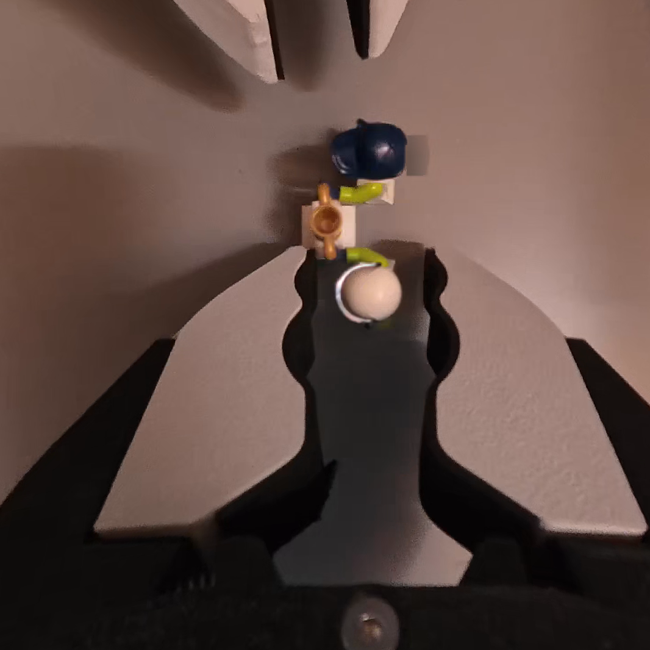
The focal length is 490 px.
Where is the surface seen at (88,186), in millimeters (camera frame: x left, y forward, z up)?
(69, 151, 43)

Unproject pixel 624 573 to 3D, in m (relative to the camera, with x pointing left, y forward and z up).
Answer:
(-0.036, 0.057, -0.029)

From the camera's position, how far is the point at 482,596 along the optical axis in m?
0.053

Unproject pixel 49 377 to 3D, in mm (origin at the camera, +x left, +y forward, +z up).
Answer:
(80, 157, -14)

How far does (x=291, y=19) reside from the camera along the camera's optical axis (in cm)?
14.2

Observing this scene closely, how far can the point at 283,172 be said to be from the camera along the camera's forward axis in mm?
148

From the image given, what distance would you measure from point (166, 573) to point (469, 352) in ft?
0.189

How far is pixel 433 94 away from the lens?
0.143 metres

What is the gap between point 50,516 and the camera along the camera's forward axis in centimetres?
7.0

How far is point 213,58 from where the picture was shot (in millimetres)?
145

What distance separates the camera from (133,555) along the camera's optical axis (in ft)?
0.214

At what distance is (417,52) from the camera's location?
5.57 inches

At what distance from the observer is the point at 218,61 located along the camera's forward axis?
0.474 ft

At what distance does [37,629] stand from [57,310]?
11.4cm
